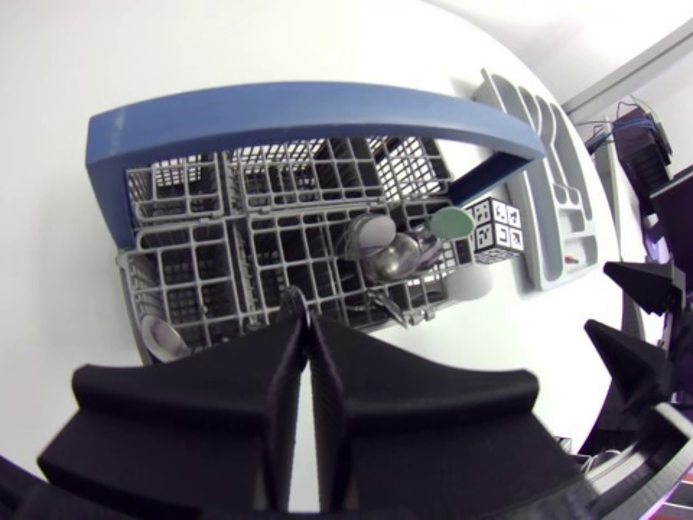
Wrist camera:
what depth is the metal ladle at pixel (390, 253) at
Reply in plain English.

Approximately 7.4 inches.

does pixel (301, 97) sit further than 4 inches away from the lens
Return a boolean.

False

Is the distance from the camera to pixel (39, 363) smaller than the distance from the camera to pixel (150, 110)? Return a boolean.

False

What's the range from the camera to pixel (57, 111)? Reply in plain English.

8.3 inches.

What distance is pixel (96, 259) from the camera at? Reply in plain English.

It's roughly 8.6 inches from the lens.

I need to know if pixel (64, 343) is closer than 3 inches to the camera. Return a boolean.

False

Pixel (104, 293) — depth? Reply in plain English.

I'd estimate 8.6 inches.

